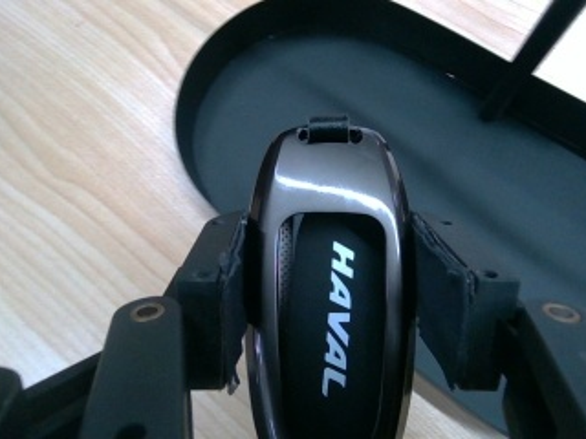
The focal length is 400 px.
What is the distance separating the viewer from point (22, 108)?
0.259m

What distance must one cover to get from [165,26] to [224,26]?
0.196ft

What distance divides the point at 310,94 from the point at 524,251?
0.488 feet

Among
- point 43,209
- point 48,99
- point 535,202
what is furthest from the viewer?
point 48,99

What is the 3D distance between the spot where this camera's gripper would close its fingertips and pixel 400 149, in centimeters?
13.5

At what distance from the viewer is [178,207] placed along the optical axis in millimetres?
230

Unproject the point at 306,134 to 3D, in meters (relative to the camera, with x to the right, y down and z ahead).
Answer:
(0.004, -0.022, 0.101)

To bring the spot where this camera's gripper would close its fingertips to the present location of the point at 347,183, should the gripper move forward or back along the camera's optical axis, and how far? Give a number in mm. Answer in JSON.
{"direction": "back", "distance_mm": 22}

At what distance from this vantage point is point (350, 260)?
8.7 cm

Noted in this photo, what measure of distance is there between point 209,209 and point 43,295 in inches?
4.12

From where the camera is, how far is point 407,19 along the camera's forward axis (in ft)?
0.746

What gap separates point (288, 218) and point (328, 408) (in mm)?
42

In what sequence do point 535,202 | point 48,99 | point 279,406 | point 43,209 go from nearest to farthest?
point 279,406
point 535,202
point 43,209
point 48,99

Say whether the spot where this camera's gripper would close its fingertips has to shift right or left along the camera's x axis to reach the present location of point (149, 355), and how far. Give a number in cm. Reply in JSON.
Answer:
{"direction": "left", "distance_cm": 3.0}

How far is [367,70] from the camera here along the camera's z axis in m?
0.244

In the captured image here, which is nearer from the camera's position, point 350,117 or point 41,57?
point 350,117

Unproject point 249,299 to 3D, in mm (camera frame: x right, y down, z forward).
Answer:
(-10, 18, 92)

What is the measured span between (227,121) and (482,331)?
0.204 meters

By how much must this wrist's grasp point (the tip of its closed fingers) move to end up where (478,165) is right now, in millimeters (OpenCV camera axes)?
(94, -37, 108)

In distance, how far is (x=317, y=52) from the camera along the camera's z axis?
25.1 centimetres

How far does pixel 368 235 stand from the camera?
0.088 m

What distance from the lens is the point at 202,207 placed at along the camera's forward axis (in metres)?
0.229

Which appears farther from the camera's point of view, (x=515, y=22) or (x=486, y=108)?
(x=515, y=22)

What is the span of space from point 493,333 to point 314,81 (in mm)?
206

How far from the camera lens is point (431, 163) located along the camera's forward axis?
0.223m

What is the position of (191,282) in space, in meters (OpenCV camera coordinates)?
(-0.018, 0.011, 0.070)

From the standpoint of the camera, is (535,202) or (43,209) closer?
(535,202)
